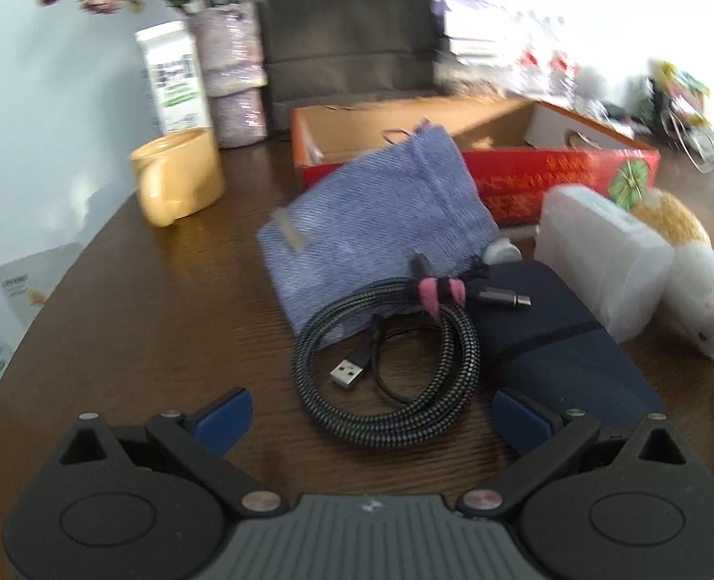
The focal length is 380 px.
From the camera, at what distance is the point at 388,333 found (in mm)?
206

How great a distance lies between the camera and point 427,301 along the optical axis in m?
0.184

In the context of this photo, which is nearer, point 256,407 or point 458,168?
point 256,407

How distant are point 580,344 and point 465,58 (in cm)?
49.5

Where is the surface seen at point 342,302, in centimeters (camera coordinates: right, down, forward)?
(-0.7, 0.7, 19.6)

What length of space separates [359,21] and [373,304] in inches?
19.20

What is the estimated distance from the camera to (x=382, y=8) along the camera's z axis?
1.477 feet

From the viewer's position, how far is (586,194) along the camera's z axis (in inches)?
7.58

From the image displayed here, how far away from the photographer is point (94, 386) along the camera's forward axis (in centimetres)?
19.2

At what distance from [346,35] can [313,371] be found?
511 millimetres

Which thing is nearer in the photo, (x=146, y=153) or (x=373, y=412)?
(x=373, y=412)

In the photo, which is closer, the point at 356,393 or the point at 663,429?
the point at 663,429

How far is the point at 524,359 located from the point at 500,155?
155 millimetres

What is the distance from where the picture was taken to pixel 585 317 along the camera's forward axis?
16.5 cm

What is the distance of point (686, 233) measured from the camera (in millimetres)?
158

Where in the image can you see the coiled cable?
[391,360]

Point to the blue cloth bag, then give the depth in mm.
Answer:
(376, 233), 225 mm

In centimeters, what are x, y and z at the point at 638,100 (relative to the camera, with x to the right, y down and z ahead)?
(64.4, -44.7, 61.0)

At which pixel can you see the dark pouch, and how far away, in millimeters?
(558, 345), 153 millimeters

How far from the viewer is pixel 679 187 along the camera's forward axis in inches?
14.59
